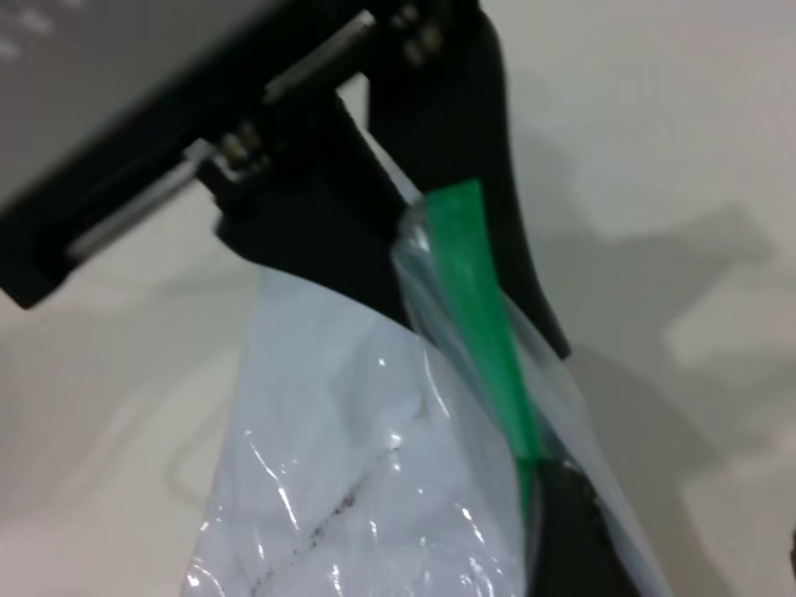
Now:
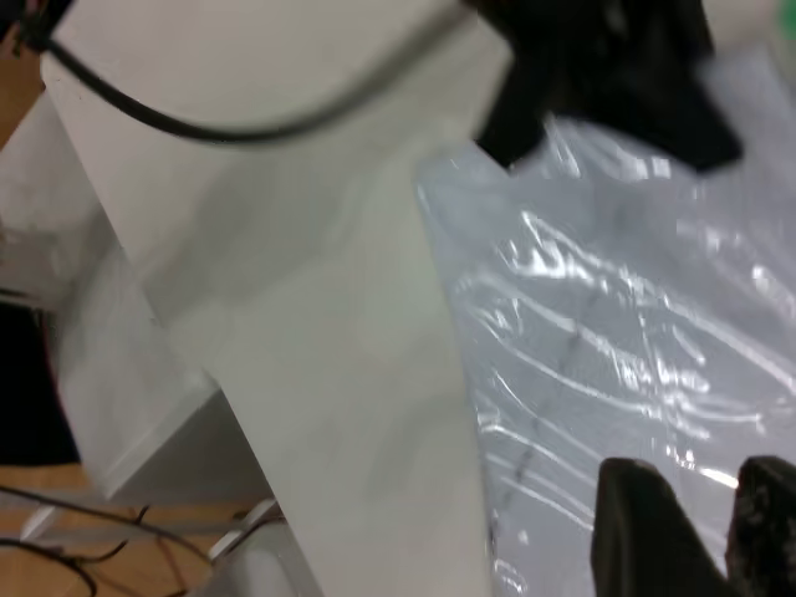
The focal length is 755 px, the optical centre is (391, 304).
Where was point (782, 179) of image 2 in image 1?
[748, 359]
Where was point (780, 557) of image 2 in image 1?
on the gripper
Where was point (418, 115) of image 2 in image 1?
hidden
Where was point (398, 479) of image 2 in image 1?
out of view
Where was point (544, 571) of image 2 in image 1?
out of view
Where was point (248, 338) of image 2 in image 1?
out of view
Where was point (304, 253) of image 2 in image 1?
[51, 431]
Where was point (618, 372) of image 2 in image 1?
out of view
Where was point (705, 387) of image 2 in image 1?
out of view
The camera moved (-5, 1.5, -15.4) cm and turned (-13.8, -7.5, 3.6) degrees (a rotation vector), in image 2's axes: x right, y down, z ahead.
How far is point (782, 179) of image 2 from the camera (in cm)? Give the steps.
Match in image 1: (748, 359)
Lens distortion: small
Corrected for the turn = (748, 359) rotated by (13.8, 7.5, -3.6) degrees = (882, 145)
Shift in x = 882 − 782 = 100 px
Pixels from centre = 882 − 391 = 491 px
Depth = (focal length × move right − pixels from centre × move ahead) ÷ shift = (755 × (-5) − 491 × (-15.4)) ÷ 100 = (-3775 − (-7561.4)) ÷ 100 = 3786.4 ÷ 100 = 37.9 cm
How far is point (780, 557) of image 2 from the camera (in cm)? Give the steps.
Match in image 1: it moves with the camera, so can't triangulate
Depth ≈ 11.3 cm
